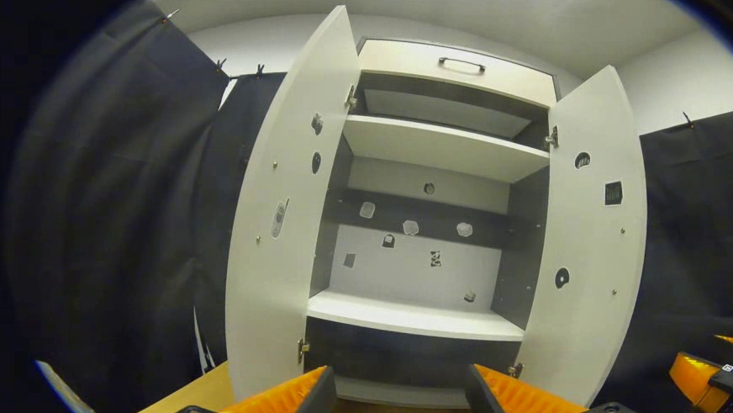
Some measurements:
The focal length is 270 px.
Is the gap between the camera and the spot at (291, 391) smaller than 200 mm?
yes

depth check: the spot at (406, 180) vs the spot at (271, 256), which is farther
spot at (406, 180)

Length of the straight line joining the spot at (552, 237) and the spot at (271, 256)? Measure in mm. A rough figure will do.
496

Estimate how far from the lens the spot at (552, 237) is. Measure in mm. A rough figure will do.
430

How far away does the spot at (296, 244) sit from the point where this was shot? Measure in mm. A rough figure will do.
406

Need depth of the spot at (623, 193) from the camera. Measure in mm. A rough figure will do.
251

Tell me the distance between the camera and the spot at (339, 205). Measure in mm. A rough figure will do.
744

